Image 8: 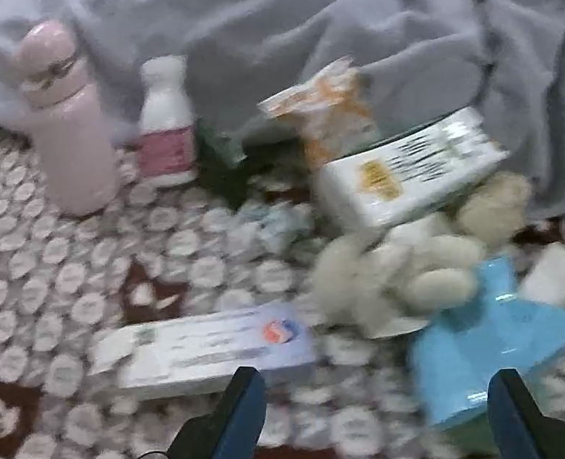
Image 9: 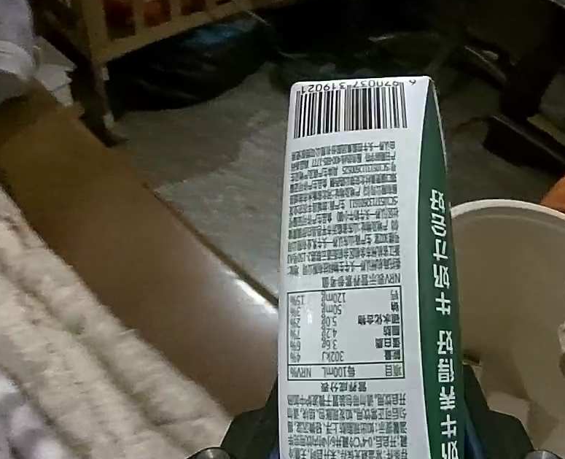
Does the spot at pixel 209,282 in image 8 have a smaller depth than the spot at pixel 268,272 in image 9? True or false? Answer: True
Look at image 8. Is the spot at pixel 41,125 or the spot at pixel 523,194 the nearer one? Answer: The spot at pixel 523,194
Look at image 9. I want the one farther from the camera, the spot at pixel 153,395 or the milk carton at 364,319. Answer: The spot at pixel 153,395
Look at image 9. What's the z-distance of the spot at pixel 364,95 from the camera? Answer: 4 inches
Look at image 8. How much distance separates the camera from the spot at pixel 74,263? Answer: 13 inches
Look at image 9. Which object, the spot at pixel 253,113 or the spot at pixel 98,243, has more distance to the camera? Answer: The spot at pixel 253,113
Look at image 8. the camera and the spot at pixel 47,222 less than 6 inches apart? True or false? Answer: False
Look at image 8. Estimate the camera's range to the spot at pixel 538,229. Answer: 12 inches
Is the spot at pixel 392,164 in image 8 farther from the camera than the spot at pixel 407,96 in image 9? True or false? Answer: True
